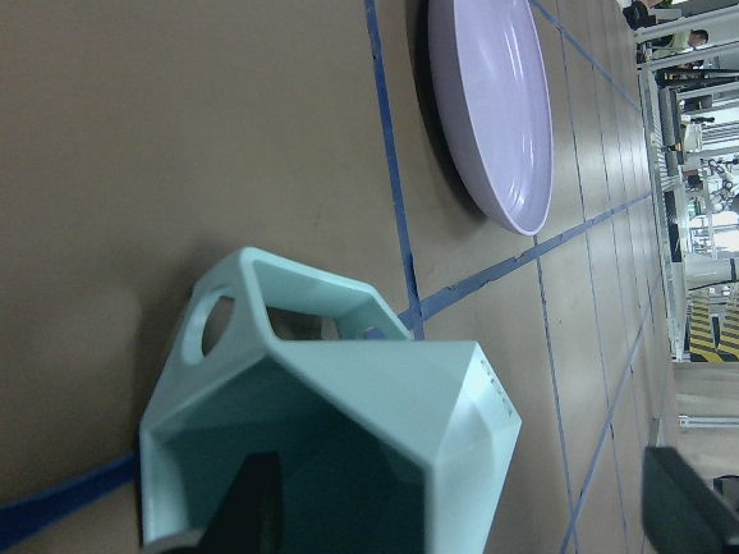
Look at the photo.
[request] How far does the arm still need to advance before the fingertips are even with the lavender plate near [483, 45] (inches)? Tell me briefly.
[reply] Approximately 10.8 in.
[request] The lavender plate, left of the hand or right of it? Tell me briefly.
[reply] The lavender plate? right.
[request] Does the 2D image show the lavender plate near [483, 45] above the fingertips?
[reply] Yes.
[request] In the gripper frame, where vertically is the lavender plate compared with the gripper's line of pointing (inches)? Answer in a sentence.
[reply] It's 6.7 in up.
